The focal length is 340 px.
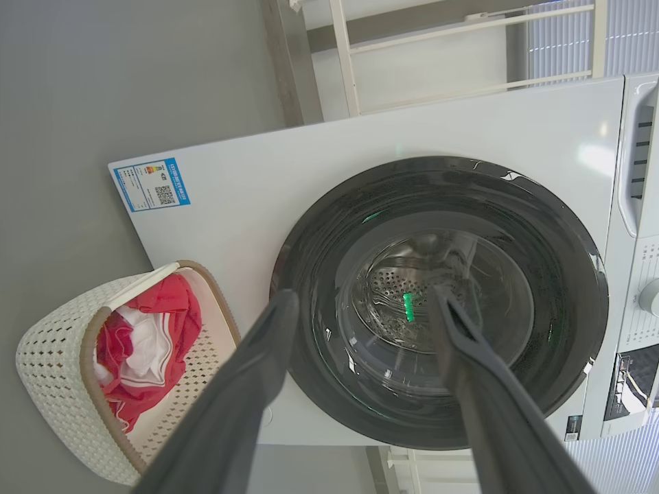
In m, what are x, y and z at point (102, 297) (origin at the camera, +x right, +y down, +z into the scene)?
(-0.239, 0.053, 0.387)

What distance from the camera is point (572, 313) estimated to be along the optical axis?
1.339 feet

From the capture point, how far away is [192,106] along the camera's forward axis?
2.272 feet

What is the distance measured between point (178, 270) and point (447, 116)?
1.243 feet

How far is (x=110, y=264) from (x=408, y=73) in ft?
3.167

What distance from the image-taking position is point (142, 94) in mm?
587

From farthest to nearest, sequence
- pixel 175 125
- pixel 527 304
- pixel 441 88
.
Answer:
pixel 441 88 → pixel 175 125 → pixel 527 304

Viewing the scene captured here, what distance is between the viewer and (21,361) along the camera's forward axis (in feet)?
1.305

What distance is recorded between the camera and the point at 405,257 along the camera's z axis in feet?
1.648

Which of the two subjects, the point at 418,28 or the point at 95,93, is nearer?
the point at 95,93

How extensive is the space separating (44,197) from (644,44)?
1.439m

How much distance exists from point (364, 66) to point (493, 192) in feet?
2.886

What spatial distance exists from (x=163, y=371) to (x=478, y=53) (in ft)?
3.690

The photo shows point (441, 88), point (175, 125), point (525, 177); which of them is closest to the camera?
point (525, 177)

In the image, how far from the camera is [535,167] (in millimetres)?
361

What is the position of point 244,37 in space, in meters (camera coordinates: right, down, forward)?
(-0.219, -0.538, 0.879)

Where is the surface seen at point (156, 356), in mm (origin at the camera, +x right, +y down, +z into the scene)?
(-204, 130, 430)

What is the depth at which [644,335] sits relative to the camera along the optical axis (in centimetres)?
43.0

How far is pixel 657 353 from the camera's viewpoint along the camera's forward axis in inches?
17.39

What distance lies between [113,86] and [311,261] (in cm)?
40.6

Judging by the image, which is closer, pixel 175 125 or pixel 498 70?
pixel 175 125

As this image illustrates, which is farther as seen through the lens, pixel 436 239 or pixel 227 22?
pixel 227 22

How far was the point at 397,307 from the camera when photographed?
1.801 ft
